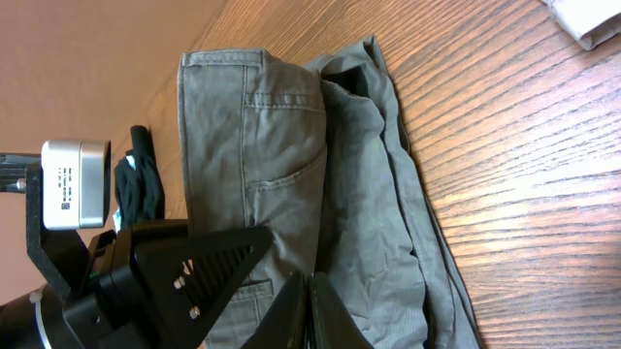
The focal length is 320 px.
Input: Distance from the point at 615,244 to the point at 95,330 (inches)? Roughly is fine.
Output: 11 inches
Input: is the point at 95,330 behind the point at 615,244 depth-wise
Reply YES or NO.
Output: NO
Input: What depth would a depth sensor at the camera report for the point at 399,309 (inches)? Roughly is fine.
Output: 10 inches
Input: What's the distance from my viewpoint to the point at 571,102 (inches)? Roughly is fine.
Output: 7 inches
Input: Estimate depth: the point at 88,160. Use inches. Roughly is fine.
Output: 6 inches
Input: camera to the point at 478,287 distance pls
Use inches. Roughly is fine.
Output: 9 inches
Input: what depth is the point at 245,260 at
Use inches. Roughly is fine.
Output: 8 inches
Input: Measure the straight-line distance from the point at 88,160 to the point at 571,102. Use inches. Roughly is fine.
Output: 11 inches
